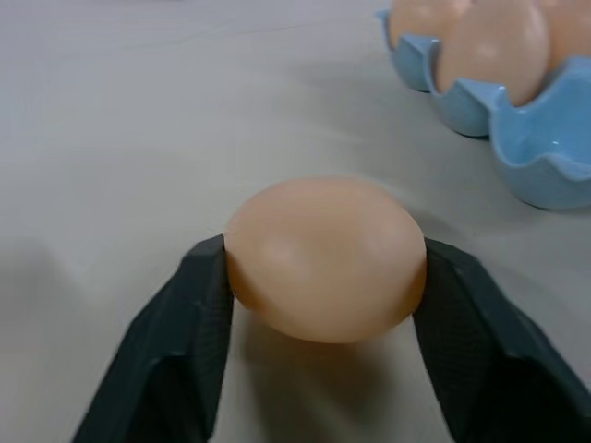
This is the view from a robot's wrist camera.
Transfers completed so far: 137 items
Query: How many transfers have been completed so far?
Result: 137 items.
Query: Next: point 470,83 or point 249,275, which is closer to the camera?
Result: point 249,275
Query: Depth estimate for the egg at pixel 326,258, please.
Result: 79 mm
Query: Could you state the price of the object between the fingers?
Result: The price cannot be determined from the photo.
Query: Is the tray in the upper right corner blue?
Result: Yes, the tray is blue.
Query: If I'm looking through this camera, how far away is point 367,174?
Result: 150 mm
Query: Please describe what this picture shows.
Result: A gripper with two dark fingers holds a light brown egg above a pale surface, with a blue tray holding more eggs in the upper right.
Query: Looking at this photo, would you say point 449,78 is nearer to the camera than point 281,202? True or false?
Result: false
